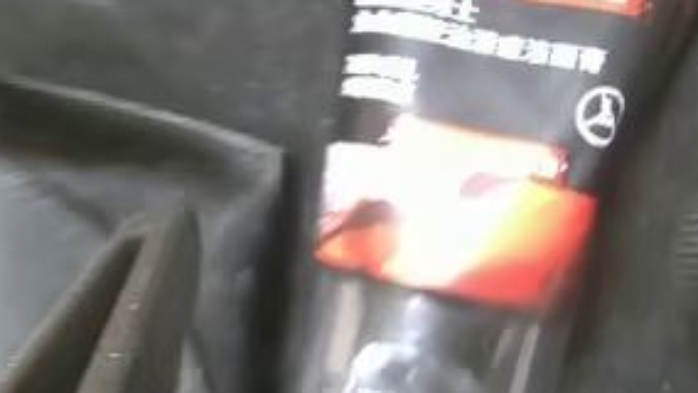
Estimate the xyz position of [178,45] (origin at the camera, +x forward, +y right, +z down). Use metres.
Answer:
(0.175, -0.036, -0.032)

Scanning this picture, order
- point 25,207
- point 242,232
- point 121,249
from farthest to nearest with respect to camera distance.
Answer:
point 242,232 → point 25,207 → point 121,249

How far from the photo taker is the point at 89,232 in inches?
6.04

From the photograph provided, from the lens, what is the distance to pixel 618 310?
0.166 meters

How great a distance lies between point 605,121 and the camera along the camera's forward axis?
130mm

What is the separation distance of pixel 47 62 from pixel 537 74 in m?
0.110

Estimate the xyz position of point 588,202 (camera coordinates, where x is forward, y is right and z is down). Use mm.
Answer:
(132, 40, 1)

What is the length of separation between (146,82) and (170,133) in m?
0.013

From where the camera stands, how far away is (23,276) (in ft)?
0.508

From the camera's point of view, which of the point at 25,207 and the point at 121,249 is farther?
the point at 25,207

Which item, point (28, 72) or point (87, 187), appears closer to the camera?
point (87, 187)

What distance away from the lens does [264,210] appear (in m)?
0.175

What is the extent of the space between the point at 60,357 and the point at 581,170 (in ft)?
0.275

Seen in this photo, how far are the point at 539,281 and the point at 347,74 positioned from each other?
0.049 m

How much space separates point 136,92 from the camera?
0.179 m

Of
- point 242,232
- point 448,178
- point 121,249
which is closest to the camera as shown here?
point 121,249

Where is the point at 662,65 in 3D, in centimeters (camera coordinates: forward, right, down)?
(13.9, 5.4, -2.3)

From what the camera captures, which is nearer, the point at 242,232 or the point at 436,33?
the point at 436,33

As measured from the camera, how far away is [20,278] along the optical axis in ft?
0.508

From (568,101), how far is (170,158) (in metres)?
0.085

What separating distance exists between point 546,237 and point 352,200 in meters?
0.033

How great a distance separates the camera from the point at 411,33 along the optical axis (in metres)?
0.135

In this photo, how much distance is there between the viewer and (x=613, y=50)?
0.431 ft
